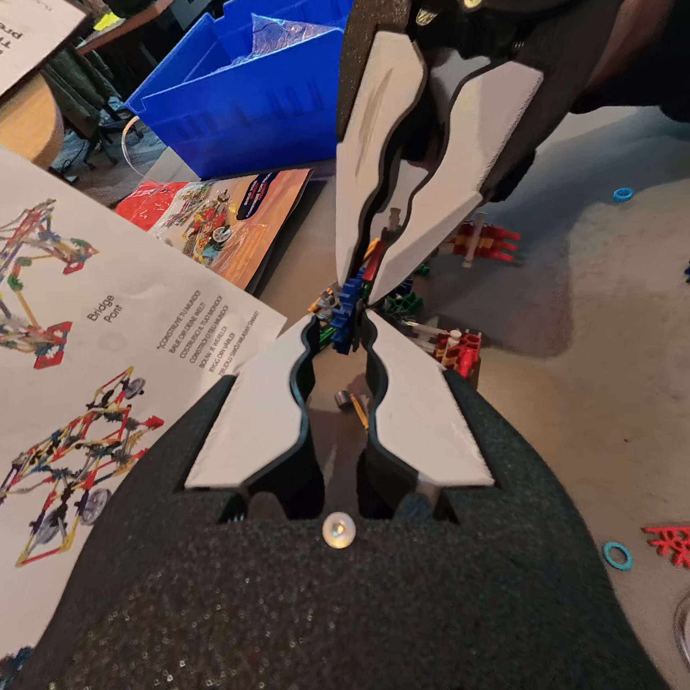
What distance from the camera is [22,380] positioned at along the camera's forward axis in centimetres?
7.9

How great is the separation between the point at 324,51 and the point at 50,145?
0.204 meters

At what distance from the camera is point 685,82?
0.165 meters

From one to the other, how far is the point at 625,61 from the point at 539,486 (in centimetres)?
23.4

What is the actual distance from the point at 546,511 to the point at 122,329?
0.404 feet

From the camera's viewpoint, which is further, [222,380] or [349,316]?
[349,316]

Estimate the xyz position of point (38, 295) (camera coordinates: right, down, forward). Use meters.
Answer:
(-0.088, -0.014, 0.083)

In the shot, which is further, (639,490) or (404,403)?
(639,490)

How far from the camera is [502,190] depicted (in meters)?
0.134

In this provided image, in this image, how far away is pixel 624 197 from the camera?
0.626 ft

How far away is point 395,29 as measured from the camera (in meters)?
0.111

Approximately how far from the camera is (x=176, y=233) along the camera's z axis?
0.352 m

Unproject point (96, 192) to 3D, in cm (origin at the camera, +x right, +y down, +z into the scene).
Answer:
(-234.6, -143.7, 273.3)

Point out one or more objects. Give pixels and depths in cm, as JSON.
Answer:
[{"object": "blue toothed gear", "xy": [345, 317], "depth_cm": 13.2}, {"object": "blue bin", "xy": [242, 104], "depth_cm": 29.1}, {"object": "printed toy bag", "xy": [224, 224], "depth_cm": 32.3}, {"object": "grey table", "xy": [560, 392], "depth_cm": 15.9}, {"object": "white instruction sheet", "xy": [112, 336], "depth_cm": 9.1}]

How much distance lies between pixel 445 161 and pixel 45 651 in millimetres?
159

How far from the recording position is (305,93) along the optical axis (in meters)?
0.264

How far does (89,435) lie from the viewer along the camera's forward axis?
8.4 cm

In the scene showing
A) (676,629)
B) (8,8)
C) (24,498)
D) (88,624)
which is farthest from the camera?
(8,8)
